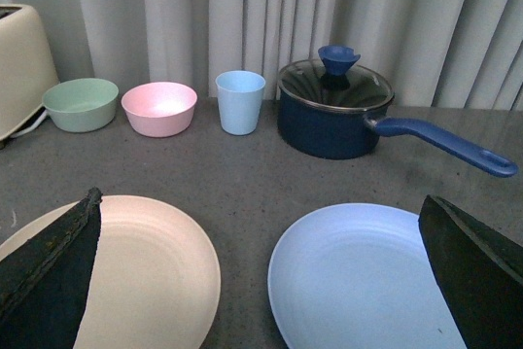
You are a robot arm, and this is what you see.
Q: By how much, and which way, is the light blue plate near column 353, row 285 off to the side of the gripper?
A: About 116 millimetres to the right, I think.
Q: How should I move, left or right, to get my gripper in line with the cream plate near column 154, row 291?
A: left
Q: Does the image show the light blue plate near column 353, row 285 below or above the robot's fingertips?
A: In the image, the light blue plate near column 353, row 285 is below the robot's fingertips.
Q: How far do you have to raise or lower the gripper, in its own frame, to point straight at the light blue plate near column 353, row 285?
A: It's 255 millimetres down.
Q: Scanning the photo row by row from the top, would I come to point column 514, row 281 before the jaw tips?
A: No.
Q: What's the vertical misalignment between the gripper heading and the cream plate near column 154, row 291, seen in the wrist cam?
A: It's 246 millimetres down.
